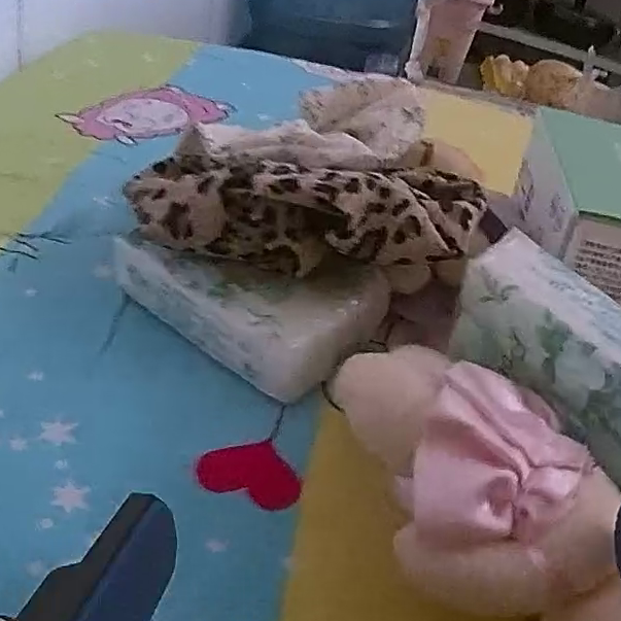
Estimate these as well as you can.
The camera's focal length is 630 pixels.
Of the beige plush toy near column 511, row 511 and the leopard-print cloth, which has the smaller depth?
The beige plush toy
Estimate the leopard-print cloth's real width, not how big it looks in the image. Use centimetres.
Roughly 2.9 cm
